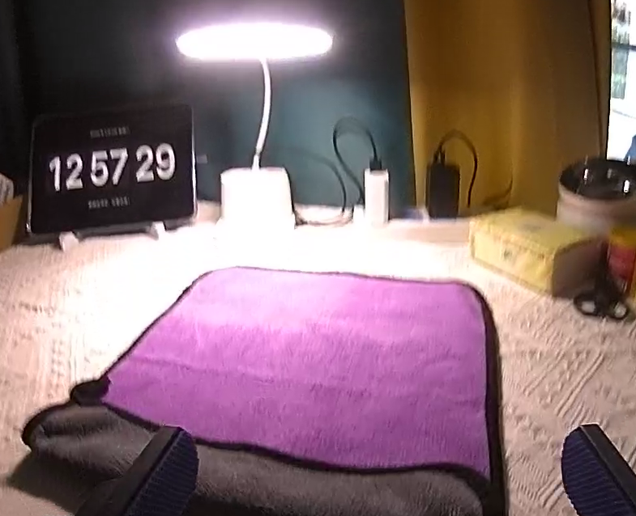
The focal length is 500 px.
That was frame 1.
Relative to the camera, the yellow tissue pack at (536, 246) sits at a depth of 0.46 m.
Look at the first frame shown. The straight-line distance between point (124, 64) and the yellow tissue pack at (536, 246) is 0.61 m.
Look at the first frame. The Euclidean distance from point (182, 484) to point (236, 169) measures 0.64 m.
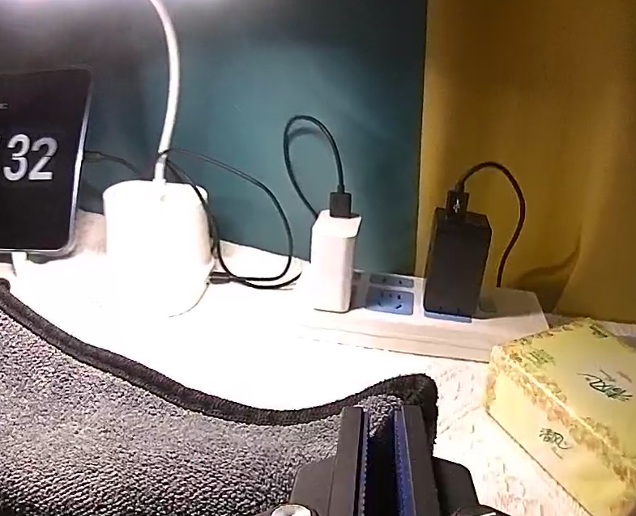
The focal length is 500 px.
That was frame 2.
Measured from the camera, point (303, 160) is 0.39 m away.
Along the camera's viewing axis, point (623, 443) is 0.19 m out.
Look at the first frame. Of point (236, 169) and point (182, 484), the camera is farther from point (236, 169).
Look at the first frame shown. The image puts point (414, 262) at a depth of 0.55 m.
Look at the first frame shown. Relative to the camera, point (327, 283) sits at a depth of 0.50 m.
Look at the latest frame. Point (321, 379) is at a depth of 0.31 m.
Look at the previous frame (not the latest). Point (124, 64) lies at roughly 0.66 m from the camera.
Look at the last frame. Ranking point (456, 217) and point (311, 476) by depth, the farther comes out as point (456, 217).
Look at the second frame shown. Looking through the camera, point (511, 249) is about 0.37 m away.
